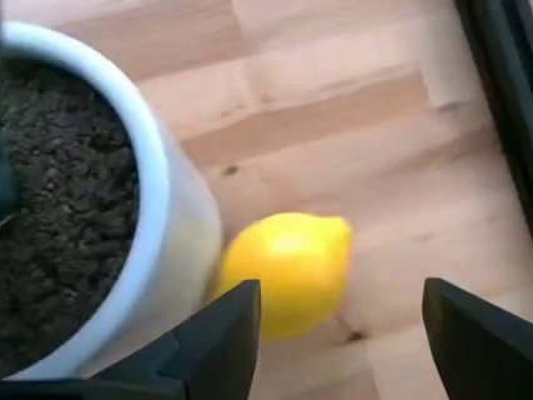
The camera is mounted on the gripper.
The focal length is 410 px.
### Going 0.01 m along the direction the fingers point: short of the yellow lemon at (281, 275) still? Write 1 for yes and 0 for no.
1

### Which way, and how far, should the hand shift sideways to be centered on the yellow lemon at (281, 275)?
For the fingers to line up with the yellow lemon at (281, 275), the hand should shift 0.020 m left.

